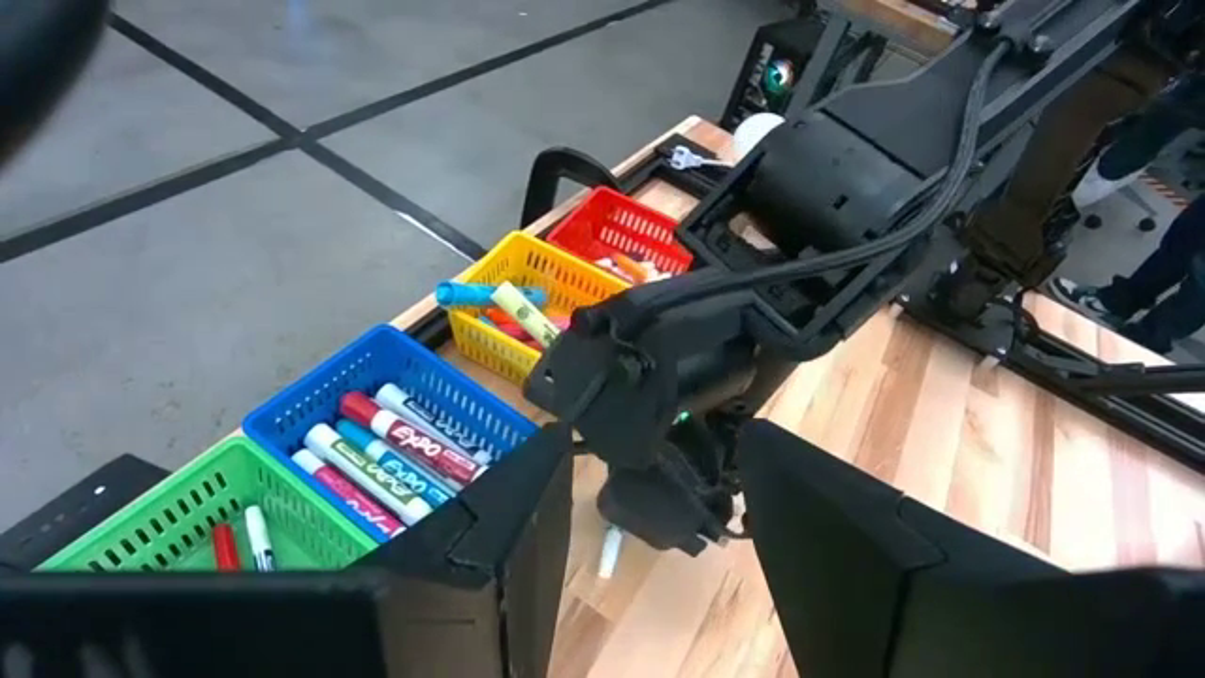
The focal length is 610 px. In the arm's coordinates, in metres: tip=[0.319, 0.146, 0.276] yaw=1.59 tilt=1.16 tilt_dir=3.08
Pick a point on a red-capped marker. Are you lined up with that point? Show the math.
Red-capped marker: at (362, 411)
Going straight down, the gripper lands: below the picture
Offset right in the picture ≈ -0.127 m
Offset up in the picture ≈ 0.187 m
Picture right, in the arm's axes = (cos(yaw), sin(yaw)) = (cos(1.59), sin(1.59)) = (-0.019, 1.000)
Picture up, in the arm's axes = (-sin(yaw), cos(yaw)) = (-1.000, -0.019)
Move = offset right × picture right + offset up × picture up = -0.127 × (-0.019, 1.000) + 0.187 × (-1.000, -0.019) = (-0.185, -0.131) m
New position = tip + move = (0.319, 0.146) + (-0.185, -0.131) = (0.134, 0.015) m
Length of the move = √((-0.185)² + (-0.131)²) = 0.227 m
Lined up (within 0.02 m)? 0.227 ≥ 0.02, so no
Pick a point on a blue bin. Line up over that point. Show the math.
Blue bin: at (383, 358)
Going straight down, the gripper lands: below the picture
Offset right in the picture ≈ -0.124 m
Offset up in the picture ≈ 0.227 m
Picture right, in the arm's axes = (cos(yaw), sin(yaw)) = (cos(1.59), sin(1.59)) = (-0.019, 1.000)
Picture up, in the arm's axes = (-sin(yaw), cos(yaw)) = (-1.000, -0.019)
Move = offset right × picture right + offset up × picture up = -0.124 × (-0.019, 1.000) + 0.227 × (-1.000, -0.019) = (-0.225, -0.128) m
New position = tip + move = (0.319, 0.146) + (-0.225, -0.128) = (0.094, 0.018) m
Length of the move = √((-0.225)² + (-0.128)²) = 0.259 m
Already lined up (within 0.02 m)? 0.259 ≥ 0.02, so no
